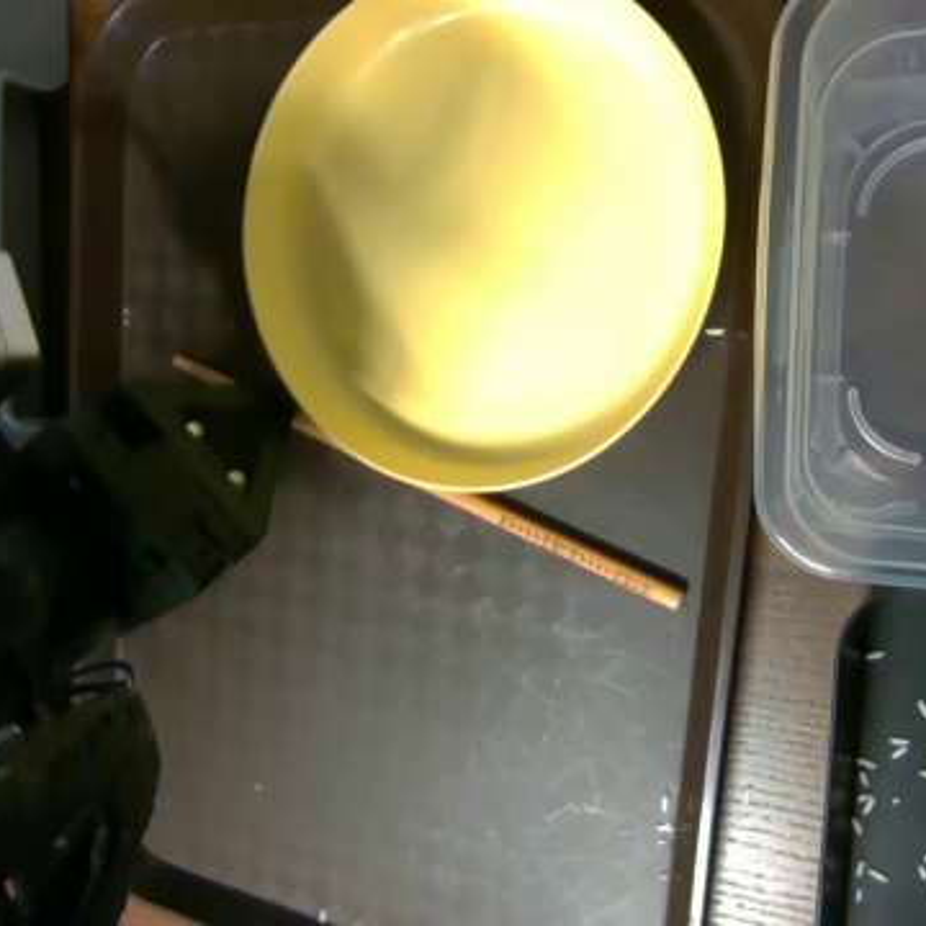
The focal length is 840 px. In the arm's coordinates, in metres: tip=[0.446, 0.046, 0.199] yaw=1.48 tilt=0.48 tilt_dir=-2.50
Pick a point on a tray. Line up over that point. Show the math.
Tray: at (441, 711)
Where the gripper would land: (754, 517)
Error right in the image ~ -0.123 m
Error up in the image ~ -0.085 m
Image right, in the arm's axes = (cos(yaw), sin(yaw)) = (cos(1.48), sin(1.48)) = (0.091, 0.996)
Image up, in the arm's axes = (-sin(yaw), cos(yaw)) = (-0.996, 0.091)
Move = error right * image right + error up * image up = -0.123 * (0.091, 0.996) + (-0.085) * (-0.996, 0.091) = (0.073, -0.130) m
Goal = tip + move = (0.446, 0.046) + (0.073, -0.130) = (0.519, -0.084) m
Distance to move = sqrt(0.073**2 + (-0.130)**2) = 0.149 m
Already lined up (within 0.02 m)? 0.149 >= 0.02, so no
